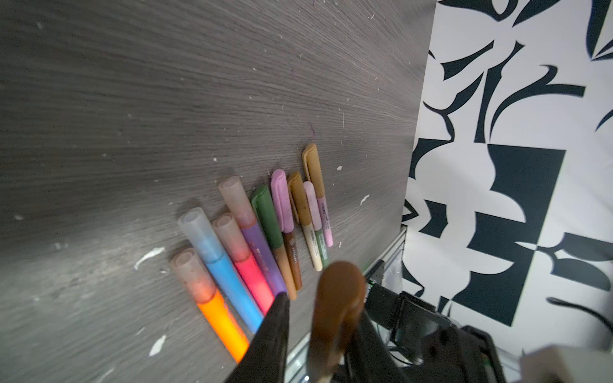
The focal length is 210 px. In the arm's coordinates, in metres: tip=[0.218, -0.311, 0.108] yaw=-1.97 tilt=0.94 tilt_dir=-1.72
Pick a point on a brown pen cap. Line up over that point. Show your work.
Brown pen cap: pixel (309, 153)
Where the gripper would land: (210, 243)
Gap right in the image ~ 0.109 m
Gap up in the image ~ 0.044 m
Image right, in the arm's axes = (cos(yaw), sin(yaw)) = (cos(-1.97), sin(-1.97)) = (-0.389, -0.921)
Image up, in the arm's axes = (-sin(yaw), cos(yaw)) = (0.921, -0.389)
Move = gap right * image right + gap up * image up = 0.109 * (-0.389, -0.921) + 0.044 * (0.921, -0.389) = (-0.002, -0.118) m
Goal = tip + move = (0.218, -0.311) + (-0.002, -0.118) = (0.216, -0.429) m
Distance to move = sqrt((-0.002)**2 + (-0.118)**2) = 0.118 m
Lined up before moving (within 0.02 m)? 0.118 >= 0.02, so no
